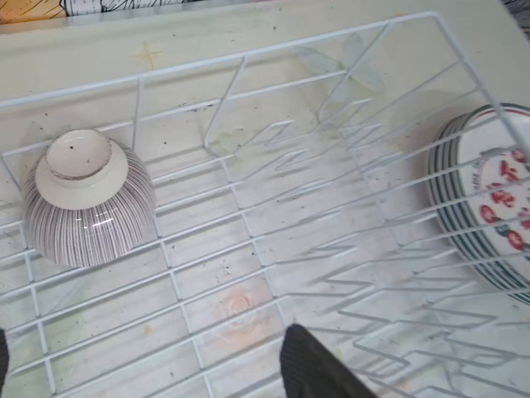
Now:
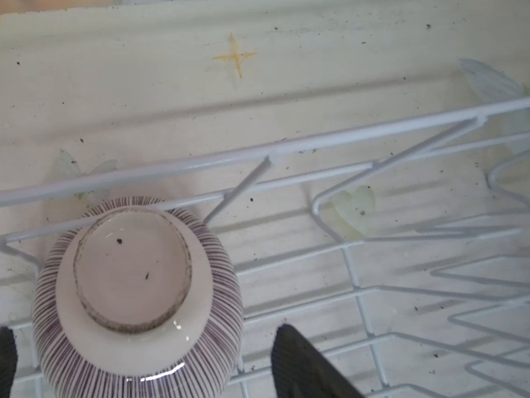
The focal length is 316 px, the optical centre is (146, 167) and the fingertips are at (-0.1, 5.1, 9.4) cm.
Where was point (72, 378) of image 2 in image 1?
[47, 224]
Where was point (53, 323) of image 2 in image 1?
[34, 196]
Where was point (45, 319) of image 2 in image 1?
[30, 197]
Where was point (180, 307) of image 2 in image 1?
[106, 165]
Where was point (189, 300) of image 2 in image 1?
[111, 162]
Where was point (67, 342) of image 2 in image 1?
[43, 201]
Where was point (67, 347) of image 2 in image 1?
[43, 204]
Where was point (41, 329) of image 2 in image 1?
[28, 205]
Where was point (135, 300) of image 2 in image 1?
[81, 167]
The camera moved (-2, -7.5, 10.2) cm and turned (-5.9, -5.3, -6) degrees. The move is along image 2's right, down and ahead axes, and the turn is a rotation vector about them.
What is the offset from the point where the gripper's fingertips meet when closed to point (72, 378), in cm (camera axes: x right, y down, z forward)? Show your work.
Match in image 1: (47, 224)
Lens distortion: small
Without the rotation = (47, 224) rotated by (5.9, 5.3, 6) degrees = (76, 181)
Shift in y = 181 - 378 = -197 px
Pixels from centre = 181 - 167 = 14 px
Depth = (focal length × move down - pixels from centre × move ahead) / shift = (316 × (-7.5) - 14 × 10.2) / (-197) = (-2370 - 142.8) / (-197) = -2512.8 / (-197) = 12.8 cm
Right of the camera ≈ -3.0 cm
Down from the camera ≈ 8.1 cm
From the fingertips = (right, down, depth) - fingertips = (-3.0, 8.1, 12.8) - (-0.1, 5.1, 9.4) = (-2.9, 3.0, 3.4) cm
Between the fingers? no
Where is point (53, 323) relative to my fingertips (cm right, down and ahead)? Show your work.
Match in image 1: (34, 196)
Lens distortion: small
Without the rotation = (34, 196) rotated by (5.9, 5.3, 6) degrees = (65, 153)
Shift in y = 153 - 323 = -170 px
Pixels from centre = 153 - 167 = -14 px
Depth = (focal length × move down - pixels from centre × move ahead) / shift = (316 × (-7.5) - (-14) × 10.2) / (-170) = (-2370 - (-142.8)) / (-170) = -2227.2 / (-170) = 13.1 cm
Right of the camera ≈ -3.9 cm
Down from the camera ≈ 6.1 cm
From the fingertips = (right, down, depth) - fingertips = (-3.9, 6.1, 13.1) - (-0.1, 5.1, 9.4) = (-3.8, 1.0, 3.7) cm
Between the fingers? no
